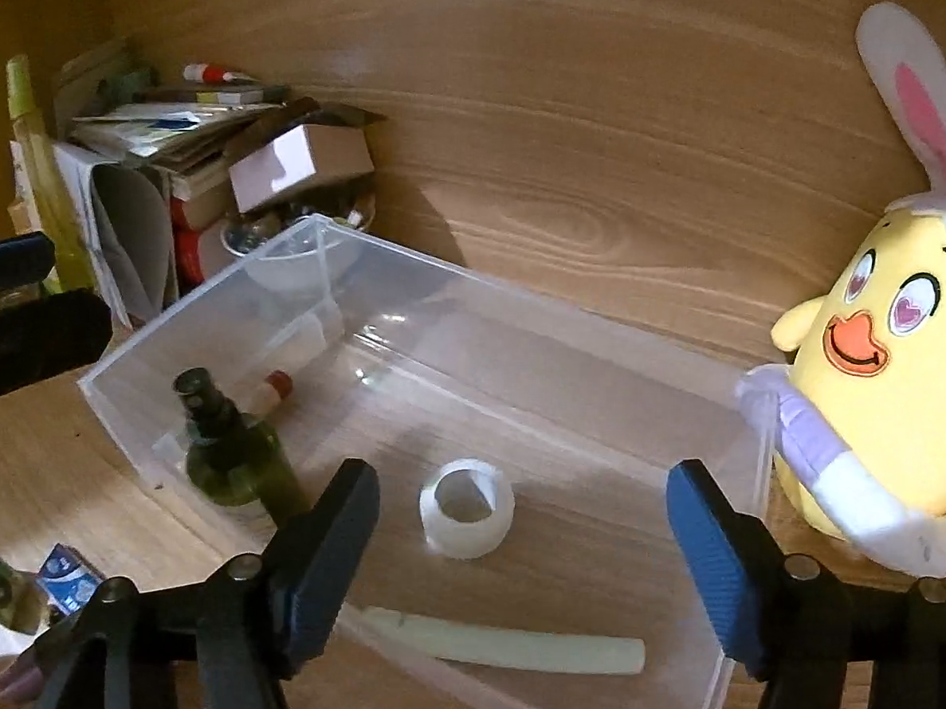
<question>Looking at this photo, which side of the yellow bunny-eared plush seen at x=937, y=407 holds the white tape roll, left or right?
(A) right
(B) left</question>
<answer>(B) left</answer>
<question>Taking image rows numbered from the bottom, is the row of the white tape roll minus the row of the yellow bunny-eared plush positive or negative?
(A) positive
(B) negative</question>
<answer>(B) negative</answer>
<question>If you tore the picture into two strips with a vertical tear separating the white tape roll from the yellow bunny-eared plush, which strip would the white tape roll be on, the left or right strip?
(A) left
(B) right</question>
<answer>(A) left</answer>
